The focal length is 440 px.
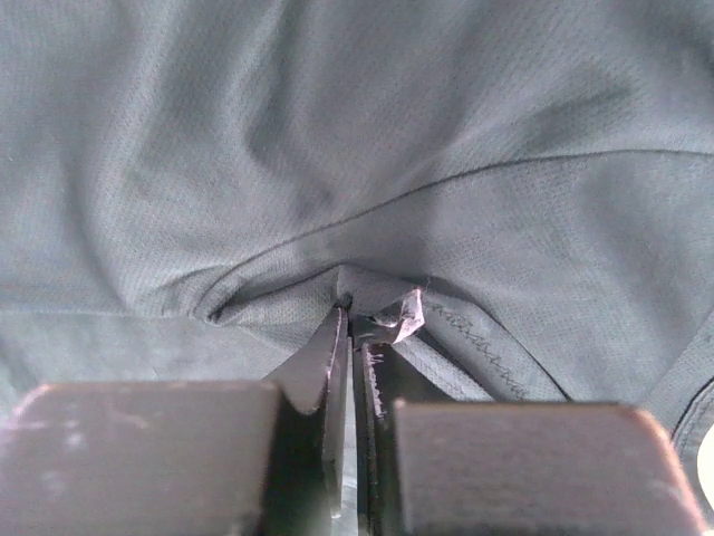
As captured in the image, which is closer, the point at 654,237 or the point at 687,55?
the point at 687,55

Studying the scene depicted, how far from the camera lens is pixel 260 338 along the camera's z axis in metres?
0.180

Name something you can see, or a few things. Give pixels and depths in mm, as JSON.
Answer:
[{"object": "black cloth", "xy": [335, 134], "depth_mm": 128}]

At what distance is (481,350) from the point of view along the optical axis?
0.163 meters

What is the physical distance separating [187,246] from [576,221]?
0.421ft

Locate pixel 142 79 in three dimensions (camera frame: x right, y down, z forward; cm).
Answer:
(-6.3, -5.4, 12.6)

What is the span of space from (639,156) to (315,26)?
3.84 inches

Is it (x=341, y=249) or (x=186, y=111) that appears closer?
(x=186, y=111)

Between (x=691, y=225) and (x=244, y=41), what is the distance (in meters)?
0.141

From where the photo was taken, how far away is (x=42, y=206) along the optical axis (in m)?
0.158

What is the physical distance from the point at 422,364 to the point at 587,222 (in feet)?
0.244

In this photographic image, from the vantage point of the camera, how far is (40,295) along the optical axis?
178 millimetres

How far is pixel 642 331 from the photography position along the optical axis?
151 millimetres

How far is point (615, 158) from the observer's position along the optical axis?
0.405 feet

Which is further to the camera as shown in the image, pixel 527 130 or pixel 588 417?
pixel 527 130

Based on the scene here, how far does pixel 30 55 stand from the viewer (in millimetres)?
128

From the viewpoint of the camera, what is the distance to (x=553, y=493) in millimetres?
30

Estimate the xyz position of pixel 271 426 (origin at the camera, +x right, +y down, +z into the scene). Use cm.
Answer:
(-0.8, 1.5, 4.0)
